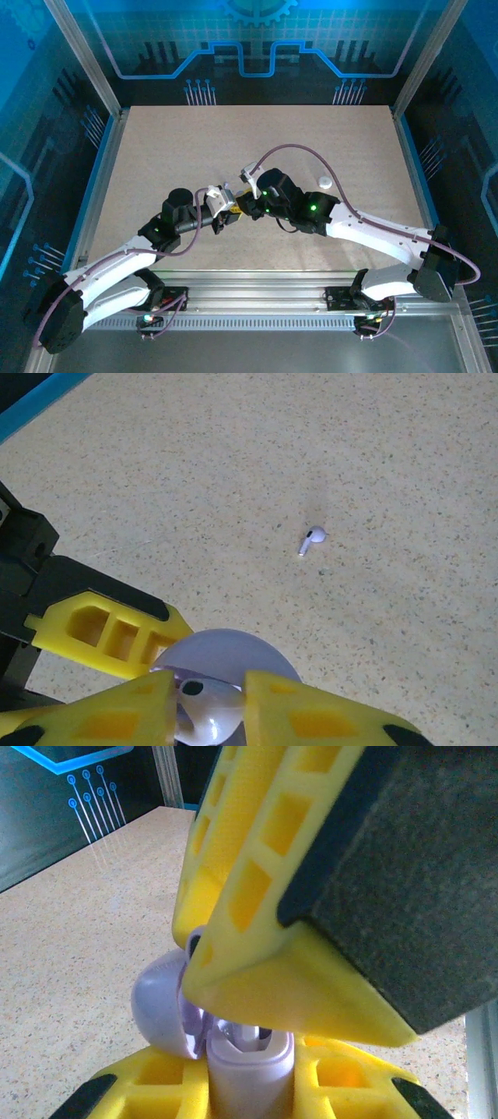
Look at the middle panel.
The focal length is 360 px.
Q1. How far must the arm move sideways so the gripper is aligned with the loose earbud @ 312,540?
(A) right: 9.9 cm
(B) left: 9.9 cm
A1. (A)

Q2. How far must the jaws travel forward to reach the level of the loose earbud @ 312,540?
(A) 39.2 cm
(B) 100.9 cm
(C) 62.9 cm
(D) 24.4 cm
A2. (D)

